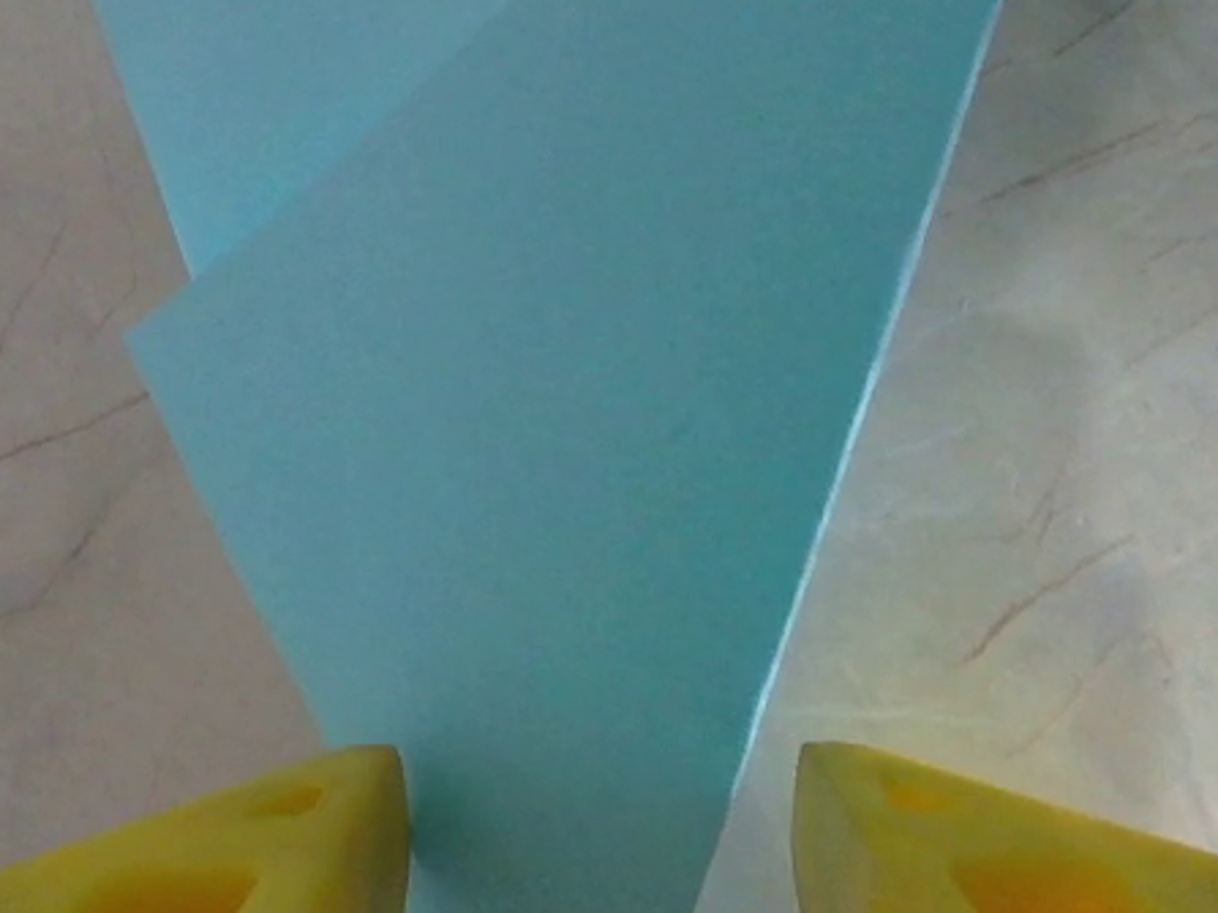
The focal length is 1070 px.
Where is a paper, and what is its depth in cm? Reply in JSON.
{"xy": [510, 410], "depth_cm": 11.1}
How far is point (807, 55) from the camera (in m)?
0.11
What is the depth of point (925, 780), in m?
0.08
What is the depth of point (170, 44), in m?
0.12
